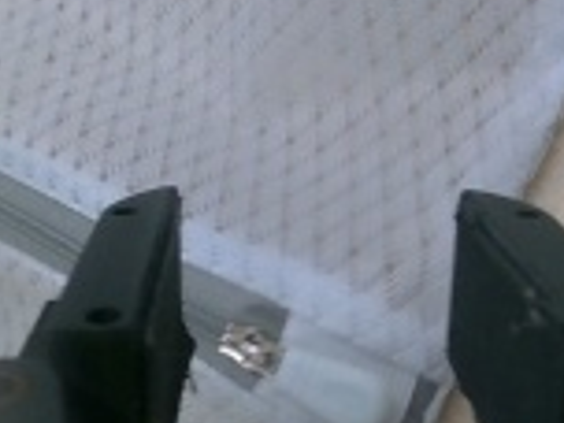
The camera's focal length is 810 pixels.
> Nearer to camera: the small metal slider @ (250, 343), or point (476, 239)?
point (476, 239)
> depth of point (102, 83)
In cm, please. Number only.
20.2
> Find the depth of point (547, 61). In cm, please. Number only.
15.4
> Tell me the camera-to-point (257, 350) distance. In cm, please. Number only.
16.7
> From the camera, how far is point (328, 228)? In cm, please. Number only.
16.6
